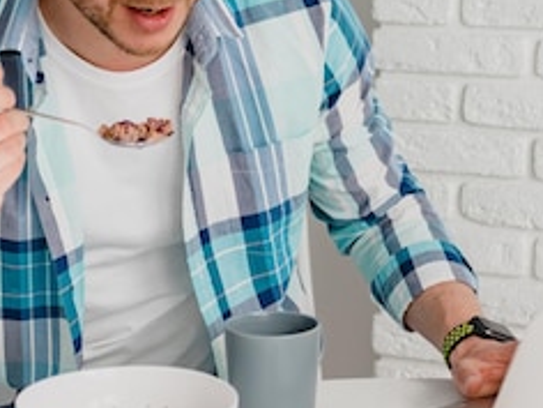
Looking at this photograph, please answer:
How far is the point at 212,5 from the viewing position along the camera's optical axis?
67.8 inches

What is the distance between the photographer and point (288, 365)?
1.43 meters

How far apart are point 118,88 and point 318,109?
0.23 metres

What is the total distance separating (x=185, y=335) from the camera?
173cm

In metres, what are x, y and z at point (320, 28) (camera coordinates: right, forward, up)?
(0.05, 1.80, 0.18)

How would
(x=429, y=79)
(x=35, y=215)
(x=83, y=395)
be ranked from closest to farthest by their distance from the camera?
1. (x=83, y=395)
2. (x=35, y=215)
3. (x=429, y=79)

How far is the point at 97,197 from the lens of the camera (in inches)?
65.9

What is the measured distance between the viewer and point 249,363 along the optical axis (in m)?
1.43

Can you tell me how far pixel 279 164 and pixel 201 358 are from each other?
0.69 feet

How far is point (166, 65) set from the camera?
170cm

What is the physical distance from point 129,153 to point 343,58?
271 mm

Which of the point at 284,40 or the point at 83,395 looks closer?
the point at 83,395

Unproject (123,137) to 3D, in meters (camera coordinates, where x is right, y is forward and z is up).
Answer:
(-0.14, 1.65, 0.06)

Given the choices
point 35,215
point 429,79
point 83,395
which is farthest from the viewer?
point 429,79

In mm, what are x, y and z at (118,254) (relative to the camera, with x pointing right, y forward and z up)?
(-151, 1701, -50)

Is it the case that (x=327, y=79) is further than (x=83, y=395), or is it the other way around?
(x=327, y=79)

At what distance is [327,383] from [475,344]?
0.14 m

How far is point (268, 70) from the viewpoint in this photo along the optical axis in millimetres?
1752

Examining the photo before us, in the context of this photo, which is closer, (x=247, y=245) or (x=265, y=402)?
(x=265, y=402)

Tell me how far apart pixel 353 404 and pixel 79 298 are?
0.30 meters

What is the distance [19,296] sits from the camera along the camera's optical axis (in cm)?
166

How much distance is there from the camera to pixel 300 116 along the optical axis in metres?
1.77

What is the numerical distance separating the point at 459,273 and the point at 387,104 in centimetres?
60
